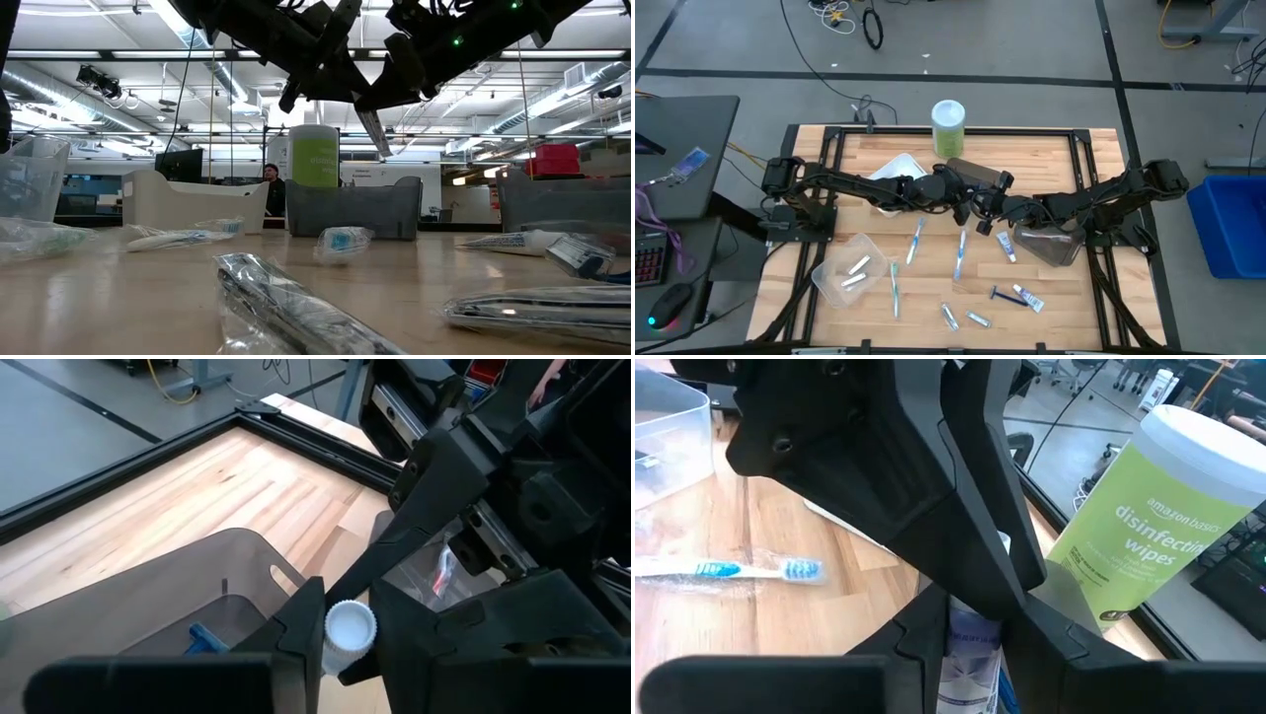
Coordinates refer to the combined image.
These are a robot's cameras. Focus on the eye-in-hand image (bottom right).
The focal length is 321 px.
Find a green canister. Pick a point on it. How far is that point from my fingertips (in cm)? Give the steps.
Where the fingertips would meet: at (979, 592), depth: about 10.9 cm
Green canister: at (1148, 516), depth: about 25.4 cm
Ahead = object depth - fingertip depth = 25.4 - 10.9 = 14.5 cm
Right of the fingertips: about 15.0 cm
Down from the fingertips: about -3.6 cm
Total distance = sqrt(ahead^2 + right^2 + down^2) = sqrt(14.5^2 + 15.0^2 + (-3.6)^2) = 21.2 cm
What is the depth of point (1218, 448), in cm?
21.9
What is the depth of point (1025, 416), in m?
3.454
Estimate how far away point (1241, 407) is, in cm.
202.9
